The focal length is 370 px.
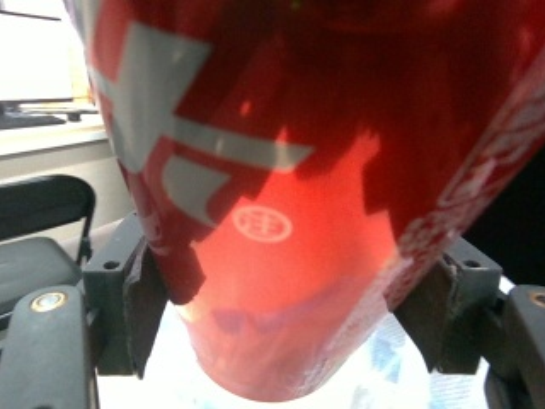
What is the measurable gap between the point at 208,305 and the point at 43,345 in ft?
0.090

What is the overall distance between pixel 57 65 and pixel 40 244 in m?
0.880

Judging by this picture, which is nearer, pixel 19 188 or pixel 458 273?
pixel 458 273

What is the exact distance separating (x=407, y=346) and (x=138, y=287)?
1.008 ft

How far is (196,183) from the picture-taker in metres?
0.047

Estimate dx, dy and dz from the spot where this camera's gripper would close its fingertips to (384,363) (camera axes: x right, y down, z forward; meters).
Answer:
(0.100, 0.135, 0.225)

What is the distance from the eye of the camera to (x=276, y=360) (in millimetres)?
77

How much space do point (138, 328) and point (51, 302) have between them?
0.059 feet

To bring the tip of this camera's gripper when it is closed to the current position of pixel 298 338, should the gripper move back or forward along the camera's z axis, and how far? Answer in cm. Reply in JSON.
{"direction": "back", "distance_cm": 4.4}

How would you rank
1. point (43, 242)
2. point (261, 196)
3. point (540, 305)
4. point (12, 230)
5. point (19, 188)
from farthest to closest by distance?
point (43, 242) → point (12, 230) → point (19, 188) → point (540, 305) → point (261, 196)

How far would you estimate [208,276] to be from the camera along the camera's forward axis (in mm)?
61

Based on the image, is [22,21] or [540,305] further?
[22,21]

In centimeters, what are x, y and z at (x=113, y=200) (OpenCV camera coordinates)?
(-79.3, -2.1, 177.3)

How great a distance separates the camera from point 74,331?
0.055 meters

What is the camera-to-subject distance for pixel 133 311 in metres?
0.069

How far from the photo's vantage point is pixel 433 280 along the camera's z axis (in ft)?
0.265

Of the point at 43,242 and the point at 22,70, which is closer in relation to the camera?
the point at 43,242

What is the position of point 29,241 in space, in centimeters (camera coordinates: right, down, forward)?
(-83.4, 12.6, 119.5)

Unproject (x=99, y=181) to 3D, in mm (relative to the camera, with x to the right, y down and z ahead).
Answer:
(-817, -109, 1676)

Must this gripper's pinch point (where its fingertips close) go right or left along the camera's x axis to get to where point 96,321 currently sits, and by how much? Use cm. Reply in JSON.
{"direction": "left", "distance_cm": 3.2}

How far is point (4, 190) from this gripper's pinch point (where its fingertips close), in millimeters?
884

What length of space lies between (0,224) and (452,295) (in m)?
1.017

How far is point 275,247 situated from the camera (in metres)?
0.052

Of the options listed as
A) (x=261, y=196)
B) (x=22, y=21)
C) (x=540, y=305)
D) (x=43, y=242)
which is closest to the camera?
(x=261, y=196)

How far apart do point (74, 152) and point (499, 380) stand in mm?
1724

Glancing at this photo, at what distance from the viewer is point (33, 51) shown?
1487 mm

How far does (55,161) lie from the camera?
1.456 meters
